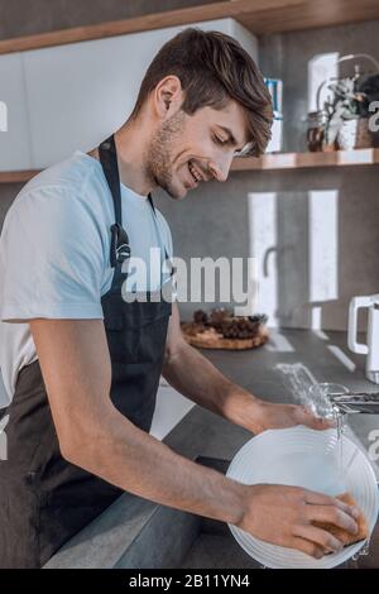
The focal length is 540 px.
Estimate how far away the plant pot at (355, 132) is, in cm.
148.1
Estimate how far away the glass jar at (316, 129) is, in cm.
155.3
